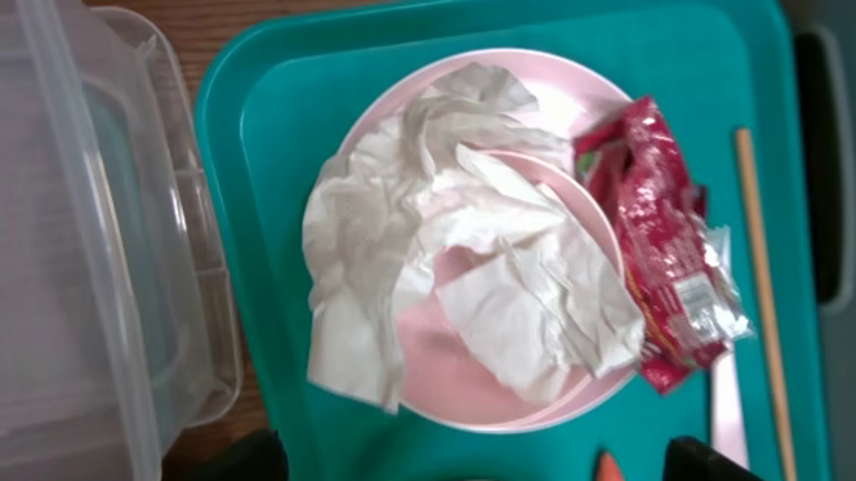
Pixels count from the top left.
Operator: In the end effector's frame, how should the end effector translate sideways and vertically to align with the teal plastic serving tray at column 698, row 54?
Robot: 12.1 centimeters to the right / 6.3 centimeters up
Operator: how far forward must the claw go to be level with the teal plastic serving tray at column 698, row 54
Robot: 22.6 centimeters
